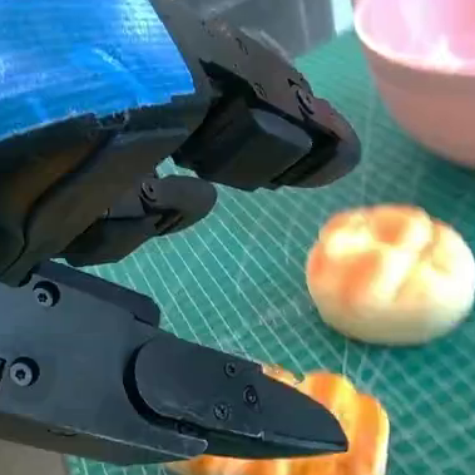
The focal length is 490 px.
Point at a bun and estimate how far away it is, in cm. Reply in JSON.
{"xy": [391, 271], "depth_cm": 23.8}
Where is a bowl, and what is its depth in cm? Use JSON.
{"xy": [471, 68], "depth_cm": 22.6}
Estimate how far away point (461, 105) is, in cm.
24.5
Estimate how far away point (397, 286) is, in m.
0.237
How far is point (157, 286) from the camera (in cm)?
34.4
